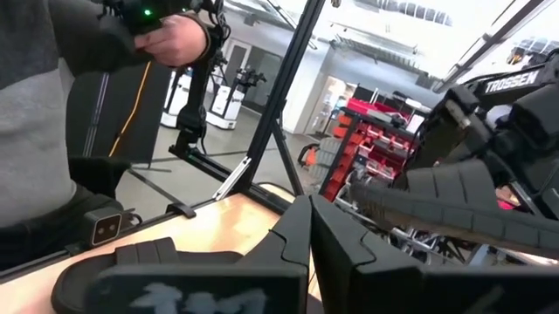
Q: The spot at (x=368, y=143) is further than the spot at (x=223, y=284) by how much, in metres?
A: 2.29m
Q: Is it the case that the spot at (x=128, y=137) lies farther from the camera than the spot at (x=292, y=179)? Answer yes or no.
A: yes
Q: How much distance separates the camera from the spot at (x=247, y=232), in metres?
A: 0.62m
Q: Work out how far the spot at (x=333, y=44) is from the camera's viewpoint. Report lengths in metres.
A: 4.76m
Q: If I'm looking through this camera, how far away is the spot at (x=212, y=187), in metres?
A: 2.70m
Q: What is the direct line distance between the spot at (x=292, y=179) and the spot at (x=368, y=143), in metres?
A: 1.72m
Q: The spot at (x=212, y=187) from the spot at (x=223, y=284), distance, in metres?
A: 2.76m
